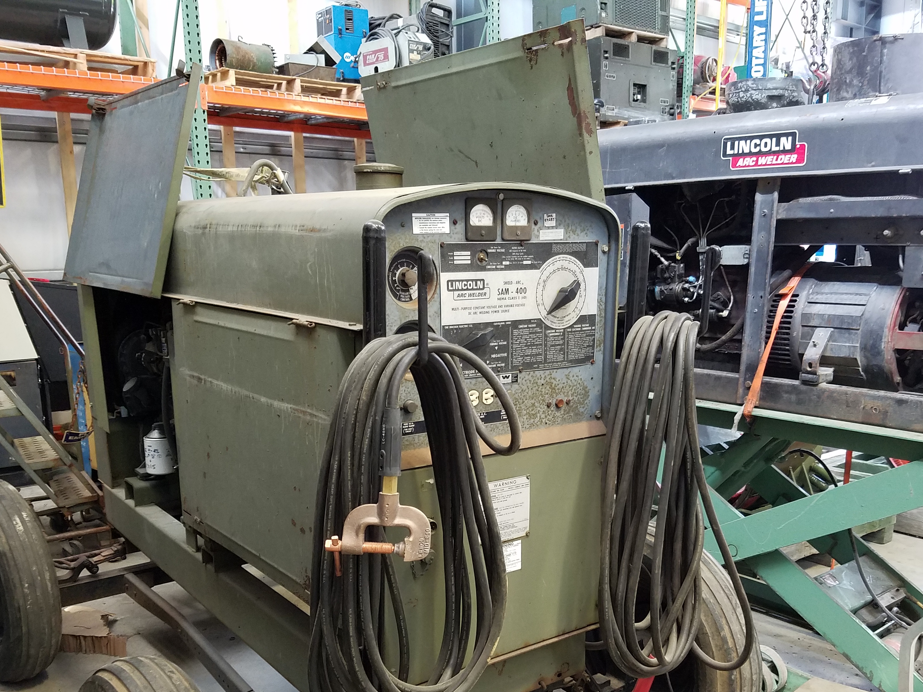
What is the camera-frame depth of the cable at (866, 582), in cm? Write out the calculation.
Opposite edges: (848, 530), (910, 626)
Physical size across the view ≈ 39.3 cm
Apparent size = √((910 − 848)² + (626 − 530)²) = 114 px
Focal length ≈ 880 px
Distance from the camera = focal length × physical size / apparent size = 880 × 39.3 / 114 = 303.4 cm
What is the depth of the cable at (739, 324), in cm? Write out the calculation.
Opposite edges: (700, 351), (793, 271)
Physical size across the view ≈ 44.4 cm
Apparent size = √((793 − 700)² + (351 − 271)²) = 123 px
Distance from the camera = focal length × physical size / apparent size = 880 × 44.4 / 123 = 317.7 cm
